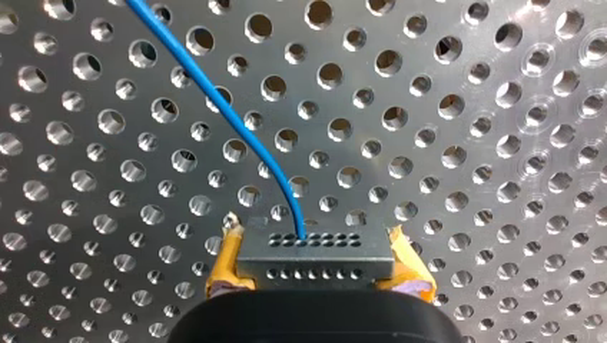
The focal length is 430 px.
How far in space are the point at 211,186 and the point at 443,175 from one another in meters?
0.09

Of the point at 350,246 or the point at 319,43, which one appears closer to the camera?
the point at 350,246

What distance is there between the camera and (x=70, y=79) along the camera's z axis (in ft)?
0.49

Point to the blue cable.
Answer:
(221,103)

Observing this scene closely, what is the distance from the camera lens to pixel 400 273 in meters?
0.11

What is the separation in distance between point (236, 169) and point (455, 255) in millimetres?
100

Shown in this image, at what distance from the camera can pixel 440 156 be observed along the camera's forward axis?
0.16 m

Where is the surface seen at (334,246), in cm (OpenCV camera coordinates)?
(0.8, 1.6, 11.2)

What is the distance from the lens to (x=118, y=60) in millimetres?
147

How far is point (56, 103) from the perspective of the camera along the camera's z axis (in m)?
0.15

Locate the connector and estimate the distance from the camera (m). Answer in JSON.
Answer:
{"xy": [315, 269], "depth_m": 0.109}

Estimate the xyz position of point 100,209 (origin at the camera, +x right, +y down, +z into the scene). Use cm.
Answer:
(-8.2, 1.0, 17.3)

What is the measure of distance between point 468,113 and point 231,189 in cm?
9.4

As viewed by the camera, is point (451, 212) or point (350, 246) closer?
point (350, 246)

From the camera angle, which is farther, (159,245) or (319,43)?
(159,245)

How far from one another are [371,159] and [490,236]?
0.06 meters

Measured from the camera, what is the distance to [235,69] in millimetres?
150

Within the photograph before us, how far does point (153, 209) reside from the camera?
0.584ft

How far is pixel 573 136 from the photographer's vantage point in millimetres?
162
